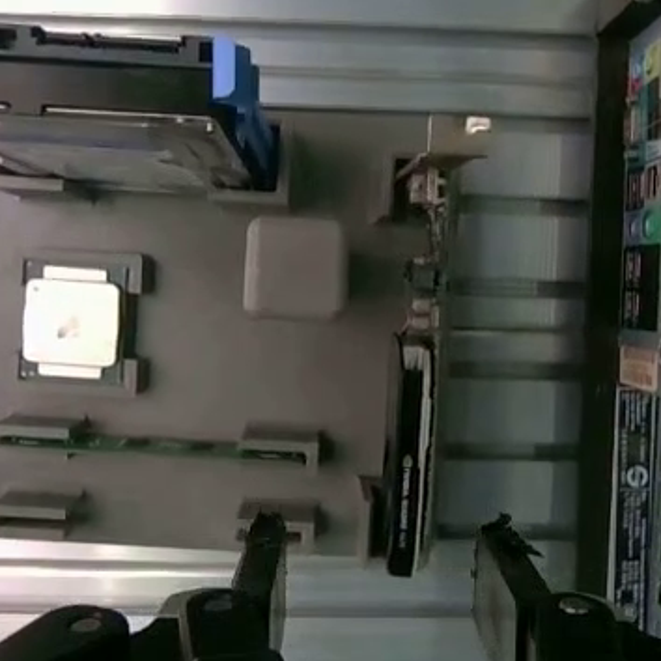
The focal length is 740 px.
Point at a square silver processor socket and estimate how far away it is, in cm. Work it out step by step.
Position in the image: (71, 305)
Edges: (71, 267), (71, 376)
Size in the image = 376 − 267 = 109 px
Actual size ≈ 4.9 cm
Distance from the camera = focal length × actual size / size in the image = 740 × 4.9 / 109 = 33.3 cm
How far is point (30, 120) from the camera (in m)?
0.20
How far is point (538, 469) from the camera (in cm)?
36.0
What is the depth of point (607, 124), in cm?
33.6
